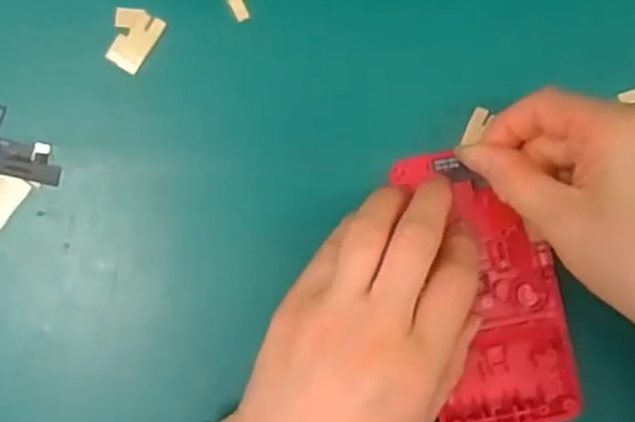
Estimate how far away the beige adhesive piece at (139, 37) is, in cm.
32.2
